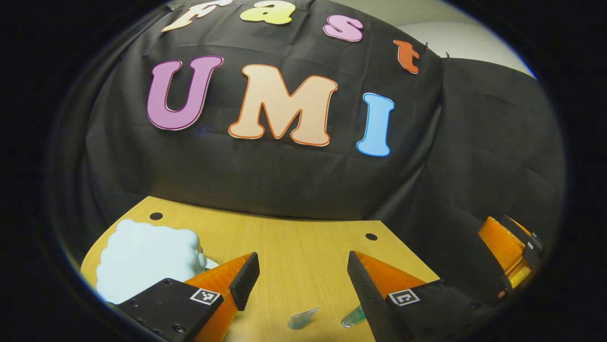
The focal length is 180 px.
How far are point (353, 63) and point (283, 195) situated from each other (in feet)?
2.080

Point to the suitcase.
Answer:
[142,256]

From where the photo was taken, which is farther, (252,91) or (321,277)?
(252,91)

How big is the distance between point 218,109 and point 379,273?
0.602 m

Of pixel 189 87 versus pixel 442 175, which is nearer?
pixel 189 87

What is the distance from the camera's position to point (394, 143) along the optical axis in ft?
2.124

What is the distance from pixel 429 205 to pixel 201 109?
3.308 feet

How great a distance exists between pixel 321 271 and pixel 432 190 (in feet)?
2.070

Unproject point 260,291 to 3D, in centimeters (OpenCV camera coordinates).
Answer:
(-10.3, 31.3, 30.3)

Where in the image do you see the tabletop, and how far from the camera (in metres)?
(295, 253), 0.472 metres

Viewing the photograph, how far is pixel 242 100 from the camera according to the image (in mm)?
499

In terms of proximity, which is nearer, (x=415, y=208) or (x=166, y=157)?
(x=166, y=157)

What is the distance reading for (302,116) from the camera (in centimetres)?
55.7

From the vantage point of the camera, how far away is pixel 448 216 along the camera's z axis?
54.3 centimetres

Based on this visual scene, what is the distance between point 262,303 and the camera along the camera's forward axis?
0.268 meters

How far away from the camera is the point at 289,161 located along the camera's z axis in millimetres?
597

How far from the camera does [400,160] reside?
668 mm

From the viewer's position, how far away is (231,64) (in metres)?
0.442

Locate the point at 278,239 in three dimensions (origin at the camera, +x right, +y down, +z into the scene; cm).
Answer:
(-8.2, 25.3, 52.4)
